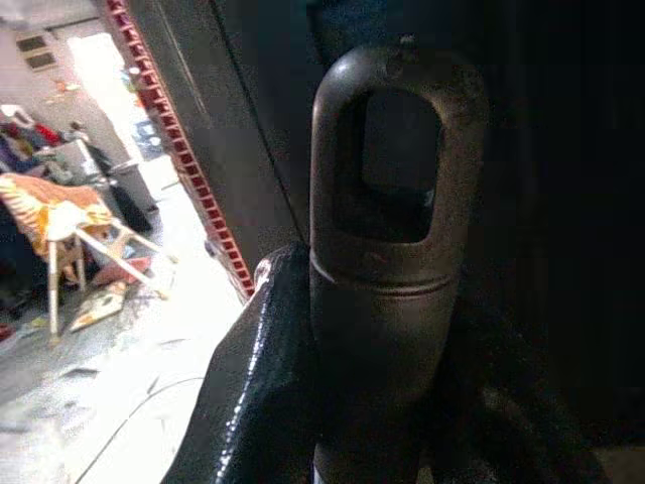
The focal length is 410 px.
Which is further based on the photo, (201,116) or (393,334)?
(201,116)

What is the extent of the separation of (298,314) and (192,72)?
0.596m

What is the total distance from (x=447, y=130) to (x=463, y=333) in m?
0.031

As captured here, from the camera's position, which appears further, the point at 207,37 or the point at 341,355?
the point at 207,37

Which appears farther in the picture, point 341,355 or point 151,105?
point 151,105

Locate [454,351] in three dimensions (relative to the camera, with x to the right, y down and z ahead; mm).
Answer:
(21, 18, 64)

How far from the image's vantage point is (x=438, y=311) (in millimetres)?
60

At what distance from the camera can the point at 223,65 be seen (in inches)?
22.92

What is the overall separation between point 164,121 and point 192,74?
3.10 inches

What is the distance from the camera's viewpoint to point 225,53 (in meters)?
0.573

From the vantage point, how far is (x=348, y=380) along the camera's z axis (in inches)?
2.57

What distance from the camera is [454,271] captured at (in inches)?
2.33

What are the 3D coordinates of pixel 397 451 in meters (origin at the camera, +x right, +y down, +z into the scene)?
(0.013, 0.037, 0.072)

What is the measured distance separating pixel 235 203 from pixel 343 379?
60.6 centimetres

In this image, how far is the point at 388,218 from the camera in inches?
2.38

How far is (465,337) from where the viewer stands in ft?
0.211

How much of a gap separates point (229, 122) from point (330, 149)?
23.21 inches

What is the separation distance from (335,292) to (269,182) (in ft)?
1.981

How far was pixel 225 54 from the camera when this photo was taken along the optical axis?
0.574m

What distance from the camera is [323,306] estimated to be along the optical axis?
0.063 metres

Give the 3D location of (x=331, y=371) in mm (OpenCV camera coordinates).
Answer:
(2, 21, 66)
